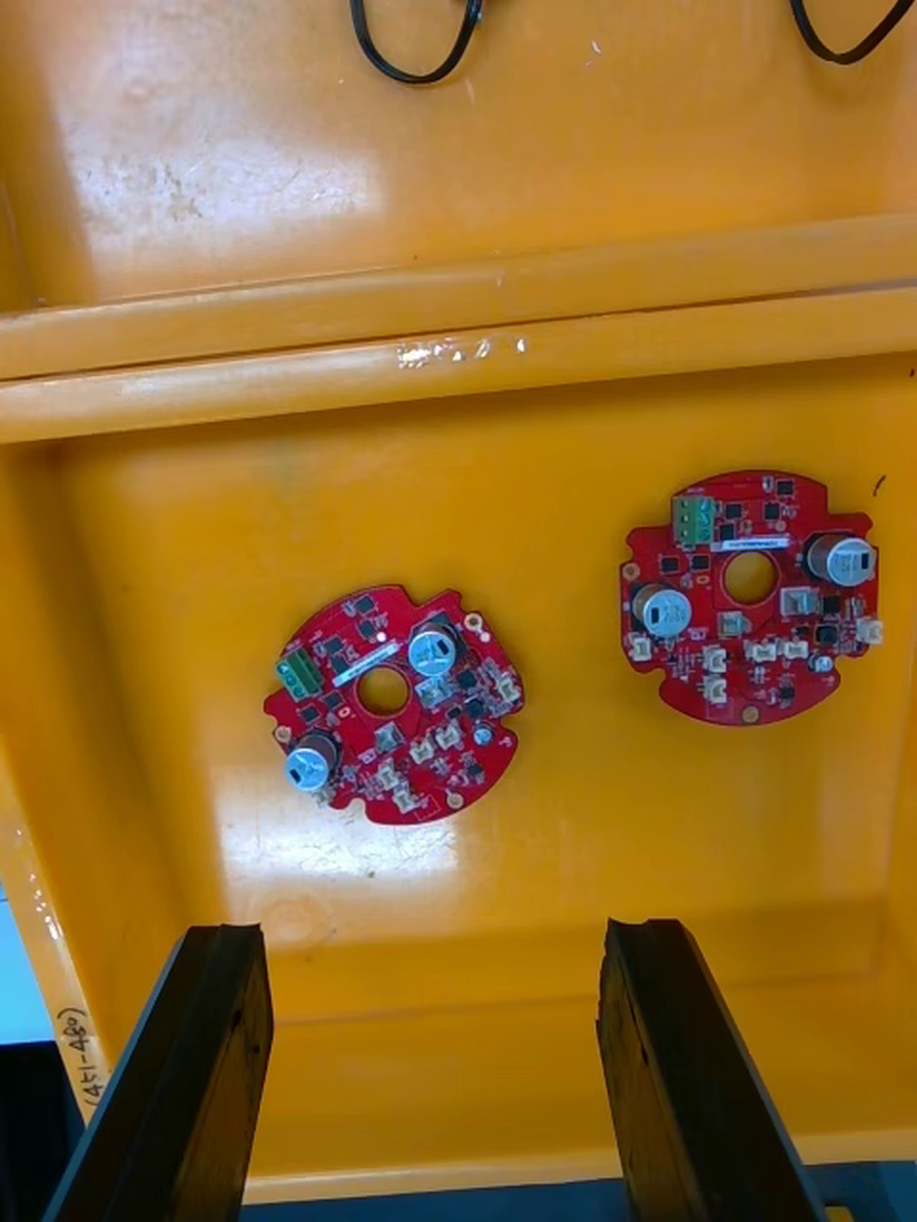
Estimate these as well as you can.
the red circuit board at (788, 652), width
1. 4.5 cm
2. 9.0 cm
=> 2.
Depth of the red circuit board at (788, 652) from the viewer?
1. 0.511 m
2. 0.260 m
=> 2.
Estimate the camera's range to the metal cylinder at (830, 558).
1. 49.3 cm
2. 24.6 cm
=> 2.
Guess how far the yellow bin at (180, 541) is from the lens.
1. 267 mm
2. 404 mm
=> 1.
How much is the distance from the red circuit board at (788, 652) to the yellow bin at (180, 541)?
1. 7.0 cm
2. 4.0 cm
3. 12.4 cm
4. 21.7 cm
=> 4.
